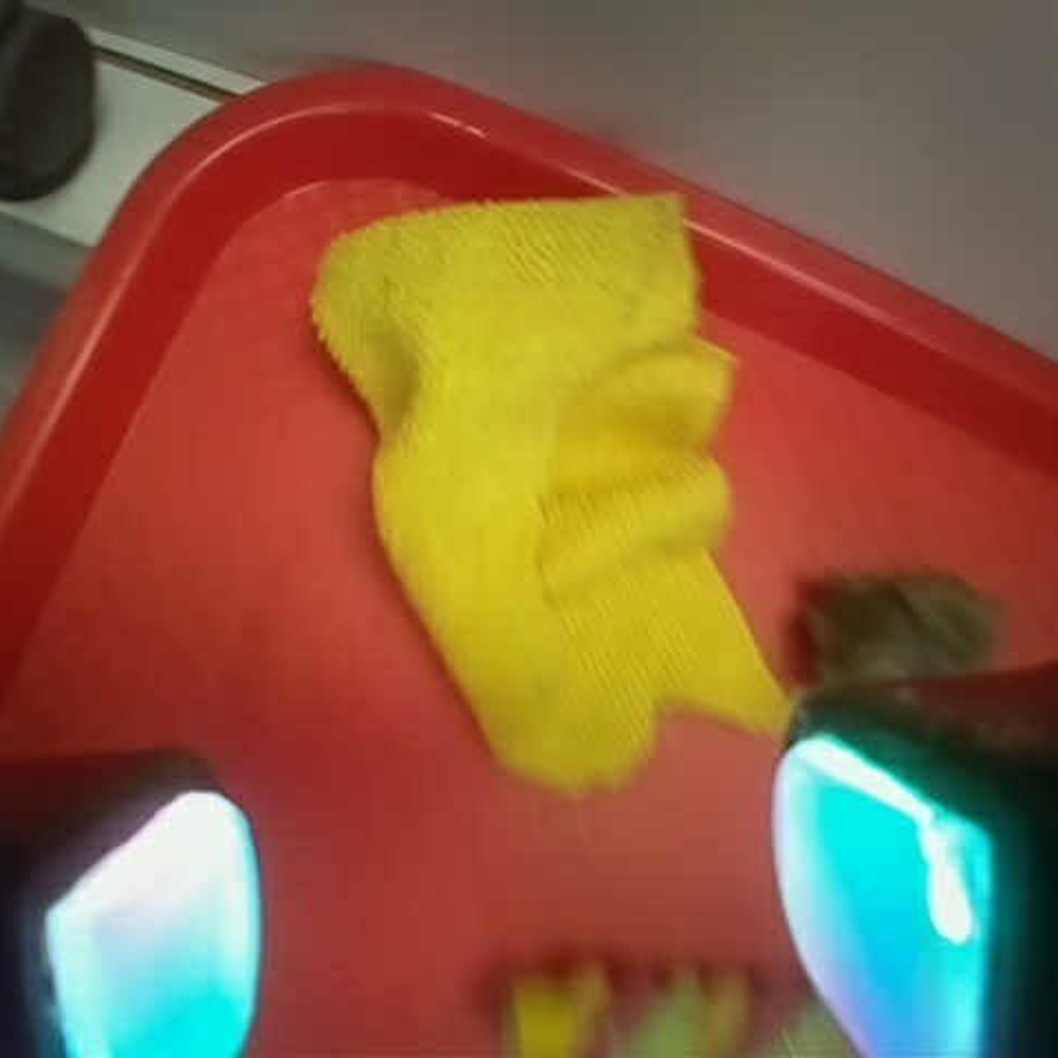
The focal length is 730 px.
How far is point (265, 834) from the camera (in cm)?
14.3
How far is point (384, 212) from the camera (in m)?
0.16
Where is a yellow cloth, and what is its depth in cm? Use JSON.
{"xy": [549, 472], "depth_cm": 13.8}
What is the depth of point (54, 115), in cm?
14.5
